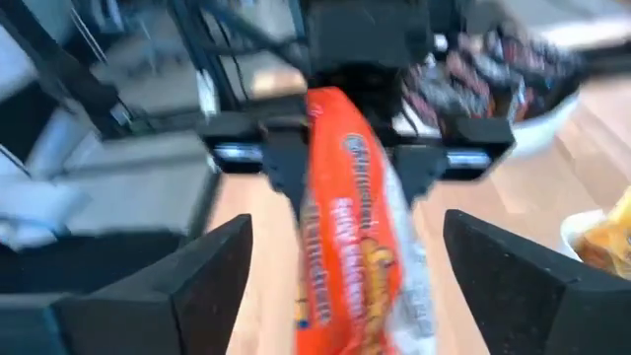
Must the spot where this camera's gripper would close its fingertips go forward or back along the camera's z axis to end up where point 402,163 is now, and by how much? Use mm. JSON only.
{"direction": "forward", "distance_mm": 62}

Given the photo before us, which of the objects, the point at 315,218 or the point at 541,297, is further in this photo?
the point at 315,218

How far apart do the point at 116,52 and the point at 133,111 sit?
2.671 meters

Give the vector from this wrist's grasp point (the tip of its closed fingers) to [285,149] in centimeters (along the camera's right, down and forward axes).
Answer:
(-2.6, -3.3, 6.4)

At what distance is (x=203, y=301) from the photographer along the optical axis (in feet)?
0.229

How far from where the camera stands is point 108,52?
8.794 ft

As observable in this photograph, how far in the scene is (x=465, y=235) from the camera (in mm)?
92

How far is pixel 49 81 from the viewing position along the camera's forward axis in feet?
1.686

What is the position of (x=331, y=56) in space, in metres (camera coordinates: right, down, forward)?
(0.008, -0.053, 0.143)

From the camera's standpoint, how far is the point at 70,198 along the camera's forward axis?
0.615 m

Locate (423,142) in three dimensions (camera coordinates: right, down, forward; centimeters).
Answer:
(6.6, -2.0, 19.5)

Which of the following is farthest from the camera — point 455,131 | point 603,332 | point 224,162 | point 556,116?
point 556,116

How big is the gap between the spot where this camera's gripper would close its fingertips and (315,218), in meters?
0.011

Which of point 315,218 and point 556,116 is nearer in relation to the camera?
point 315,218

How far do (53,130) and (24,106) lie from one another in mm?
261

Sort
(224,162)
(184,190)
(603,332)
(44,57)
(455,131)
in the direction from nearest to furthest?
(603,332)
(455,131)
(224,162)
(44,57)
(184,190)

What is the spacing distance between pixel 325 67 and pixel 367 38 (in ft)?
0.073

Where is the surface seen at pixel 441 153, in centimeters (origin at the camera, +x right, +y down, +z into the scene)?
(6.7, -1.2, 16.9)

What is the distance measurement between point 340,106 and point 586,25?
0.733 metres

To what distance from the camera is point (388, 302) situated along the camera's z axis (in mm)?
103

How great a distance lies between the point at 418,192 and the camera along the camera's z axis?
179 millimetres

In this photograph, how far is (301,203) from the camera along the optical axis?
0.583 ft

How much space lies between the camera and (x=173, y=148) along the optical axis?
1.781 metres

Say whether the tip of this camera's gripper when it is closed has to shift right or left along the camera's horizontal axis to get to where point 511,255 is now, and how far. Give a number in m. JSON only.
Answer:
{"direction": "right", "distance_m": 0.035}

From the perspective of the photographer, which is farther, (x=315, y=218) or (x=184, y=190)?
(x=184, y=190)

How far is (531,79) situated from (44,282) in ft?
2.572

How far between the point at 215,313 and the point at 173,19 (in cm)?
49.6
